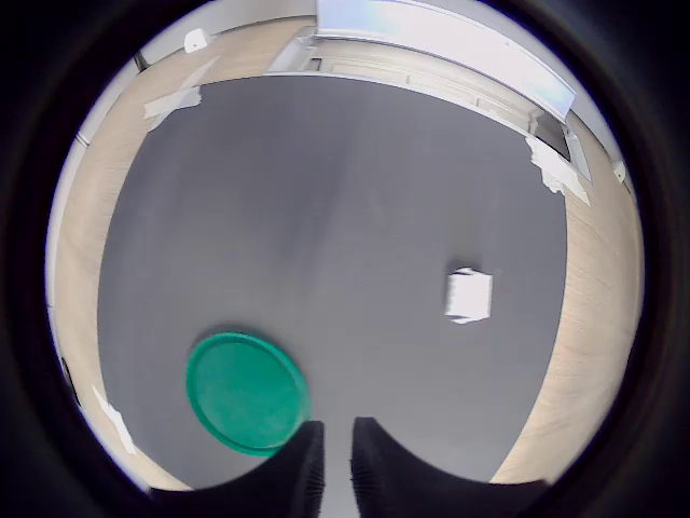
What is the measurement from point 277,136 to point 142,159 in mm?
143

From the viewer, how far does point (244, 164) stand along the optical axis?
0.180 meters

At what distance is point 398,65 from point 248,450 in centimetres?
36.3

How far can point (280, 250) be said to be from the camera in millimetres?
172

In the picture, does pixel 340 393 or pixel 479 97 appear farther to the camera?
pixel 479 97

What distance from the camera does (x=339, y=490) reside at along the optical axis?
0.490 feet

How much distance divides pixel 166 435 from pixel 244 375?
0.400ft

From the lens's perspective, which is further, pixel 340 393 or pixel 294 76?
pixel 294 76

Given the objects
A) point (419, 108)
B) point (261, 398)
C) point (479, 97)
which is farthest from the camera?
point (479, 97)

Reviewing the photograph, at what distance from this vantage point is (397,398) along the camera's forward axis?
159mm

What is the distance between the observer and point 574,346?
15.9cm

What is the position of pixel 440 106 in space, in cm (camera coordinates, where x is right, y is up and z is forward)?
(6.9, 12.1, 18.5)

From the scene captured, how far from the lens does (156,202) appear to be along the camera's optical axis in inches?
7.06

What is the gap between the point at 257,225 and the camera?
0.572ft

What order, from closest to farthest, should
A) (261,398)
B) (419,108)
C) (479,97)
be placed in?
(261,398), (419,108), (479,97)

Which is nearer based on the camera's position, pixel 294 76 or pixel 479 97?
pixel 294 76

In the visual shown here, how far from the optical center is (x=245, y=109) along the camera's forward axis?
18.8 cm

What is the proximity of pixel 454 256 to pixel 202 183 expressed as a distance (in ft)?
0.560

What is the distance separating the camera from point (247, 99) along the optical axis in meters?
0.190

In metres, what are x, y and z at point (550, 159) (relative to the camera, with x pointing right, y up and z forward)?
(0.177, 0.095, 0.180)

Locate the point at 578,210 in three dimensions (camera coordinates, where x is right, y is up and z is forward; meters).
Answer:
(0.205, 0.051, 0.174)

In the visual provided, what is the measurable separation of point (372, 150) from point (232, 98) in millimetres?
130

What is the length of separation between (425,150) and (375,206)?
0.054 meters
